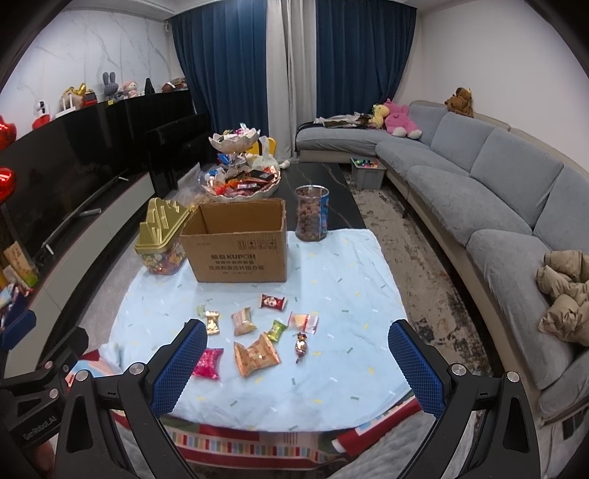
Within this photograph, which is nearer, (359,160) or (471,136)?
(471,136)

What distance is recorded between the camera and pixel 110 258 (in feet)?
3.90

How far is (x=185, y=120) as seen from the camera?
1.79m

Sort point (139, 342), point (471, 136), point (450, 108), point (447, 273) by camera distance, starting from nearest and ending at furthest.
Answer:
point (139, 342) < point (447, 273) < point (471, 136) < point (450, 108)

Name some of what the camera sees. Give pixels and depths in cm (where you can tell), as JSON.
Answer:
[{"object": "pale blue speckled cloth", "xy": [353, 280], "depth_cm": 54.0}, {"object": "gold lid", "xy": [161, 241], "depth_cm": 51.6}, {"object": "grey curved sofa", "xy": [497, 192]}]

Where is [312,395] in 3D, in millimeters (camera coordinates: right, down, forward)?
(24, 242, 334)

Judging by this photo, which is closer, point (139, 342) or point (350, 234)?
point (139, 342)

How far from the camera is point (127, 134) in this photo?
4.307ft

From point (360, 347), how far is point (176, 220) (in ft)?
1.91

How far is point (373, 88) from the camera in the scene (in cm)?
213.8

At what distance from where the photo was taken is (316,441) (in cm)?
28.1

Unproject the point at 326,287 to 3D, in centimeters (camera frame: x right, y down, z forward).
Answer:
(6.7, 8.1, 52.5)

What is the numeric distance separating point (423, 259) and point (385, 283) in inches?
32.08

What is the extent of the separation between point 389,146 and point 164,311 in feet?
6.19

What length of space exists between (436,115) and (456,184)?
1361 millimetres

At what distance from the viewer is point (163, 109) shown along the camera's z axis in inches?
67.29

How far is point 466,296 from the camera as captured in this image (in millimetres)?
932

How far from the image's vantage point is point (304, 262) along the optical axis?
596 mm
